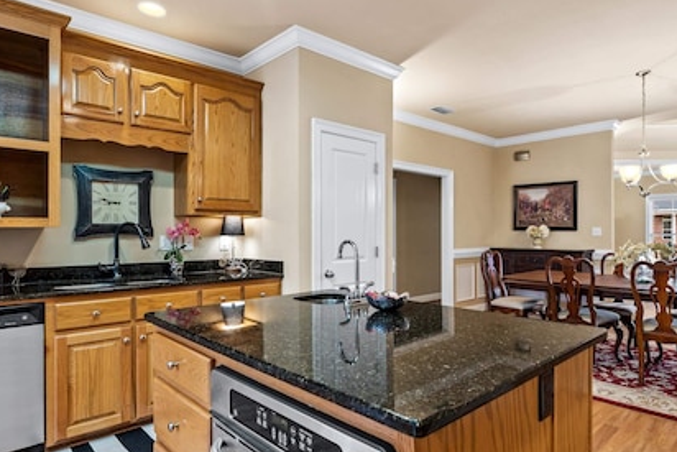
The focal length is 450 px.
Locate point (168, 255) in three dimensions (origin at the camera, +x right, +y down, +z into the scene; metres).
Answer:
(-1.24, 0.22, 3.45)

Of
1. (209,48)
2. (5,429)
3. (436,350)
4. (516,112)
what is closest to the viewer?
(436,350)

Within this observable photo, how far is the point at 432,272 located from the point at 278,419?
673 centimetres

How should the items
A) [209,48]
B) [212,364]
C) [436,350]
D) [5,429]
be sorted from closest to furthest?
[436,350]
[212,364]
[5,429]
[209,48]

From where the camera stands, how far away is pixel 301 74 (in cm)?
337

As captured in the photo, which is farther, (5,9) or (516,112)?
(516,112)

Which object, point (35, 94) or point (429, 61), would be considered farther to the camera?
point (429, 61)

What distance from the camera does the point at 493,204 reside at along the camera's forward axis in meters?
6.85

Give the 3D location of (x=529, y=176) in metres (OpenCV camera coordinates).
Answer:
(2.84, -0.73, 6.40)

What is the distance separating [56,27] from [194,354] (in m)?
2.39

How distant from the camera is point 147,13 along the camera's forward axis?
10.2 ft

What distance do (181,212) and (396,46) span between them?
2.13 metres

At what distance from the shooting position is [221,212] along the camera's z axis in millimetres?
3518

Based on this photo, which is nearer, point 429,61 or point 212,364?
point 212,364

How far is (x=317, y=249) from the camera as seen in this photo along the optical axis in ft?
11.2

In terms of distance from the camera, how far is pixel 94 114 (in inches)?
120

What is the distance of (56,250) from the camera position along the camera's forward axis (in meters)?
3.20

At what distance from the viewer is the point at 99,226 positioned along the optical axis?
10.9ft

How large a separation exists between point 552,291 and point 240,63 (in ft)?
11.1

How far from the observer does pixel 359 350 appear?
1252 millimetres

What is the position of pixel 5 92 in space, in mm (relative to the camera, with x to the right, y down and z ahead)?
(-2114, -854, 3089)

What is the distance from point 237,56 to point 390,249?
2079mm

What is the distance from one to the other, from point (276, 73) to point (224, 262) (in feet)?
5.27
